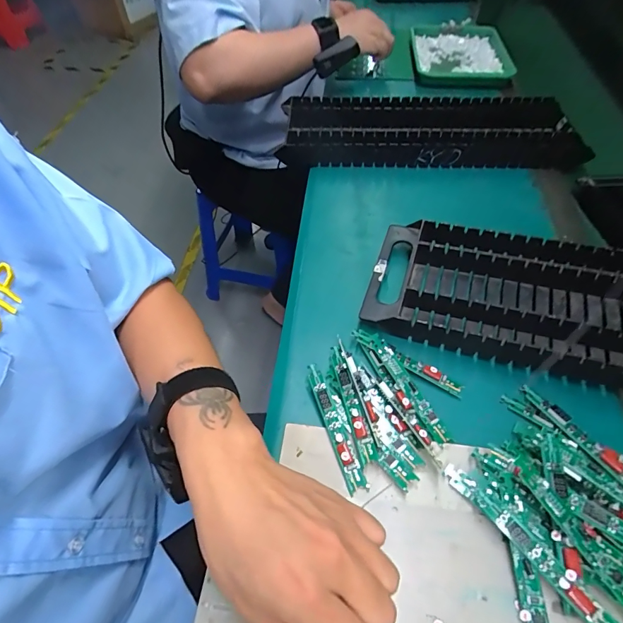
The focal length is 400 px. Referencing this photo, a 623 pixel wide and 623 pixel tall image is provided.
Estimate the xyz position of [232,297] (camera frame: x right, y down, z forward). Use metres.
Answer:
(-0.261, -0.048, 1.304)

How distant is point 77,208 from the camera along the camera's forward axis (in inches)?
12.13

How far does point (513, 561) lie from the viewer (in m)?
0.266

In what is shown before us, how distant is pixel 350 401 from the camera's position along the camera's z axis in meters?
0.335

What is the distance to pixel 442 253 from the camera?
1.358 ft

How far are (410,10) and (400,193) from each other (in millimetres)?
608

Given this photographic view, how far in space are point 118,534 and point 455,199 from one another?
51.8 centimetres

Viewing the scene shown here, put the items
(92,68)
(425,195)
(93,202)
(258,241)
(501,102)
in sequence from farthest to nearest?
(92,68)
(258,241)
(501,102)
(425,195)
(93,202)

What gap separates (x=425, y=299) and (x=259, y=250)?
1127 mm

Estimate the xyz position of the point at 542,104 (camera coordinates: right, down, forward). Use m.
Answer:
(0.343, -0.307, 0.589)

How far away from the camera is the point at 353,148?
0.523 m

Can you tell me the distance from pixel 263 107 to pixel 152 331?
537mm

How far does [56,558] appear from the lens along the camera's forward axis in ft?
0.938

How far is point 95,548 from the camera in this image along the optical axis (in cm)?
32.0

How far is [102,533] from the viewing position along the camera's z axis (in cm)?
32.8

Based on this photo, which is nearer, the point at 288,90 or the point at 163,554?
the point at 163,554

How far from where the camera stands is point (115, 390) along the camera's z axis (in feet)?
1.035

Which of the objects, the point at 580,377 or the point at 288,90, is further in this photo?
the point at 288,90

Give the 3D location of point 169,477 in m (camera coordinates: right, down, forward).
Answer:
(-0.110, 0.128, 0.306)

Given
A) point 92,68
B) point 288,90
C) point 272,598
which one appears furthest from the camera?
point 92,68

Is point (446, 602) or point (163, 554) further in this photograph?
point (163, 554)

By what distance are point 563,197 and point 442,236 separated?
8.04 inches

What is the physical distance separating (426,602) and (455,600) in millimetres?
19
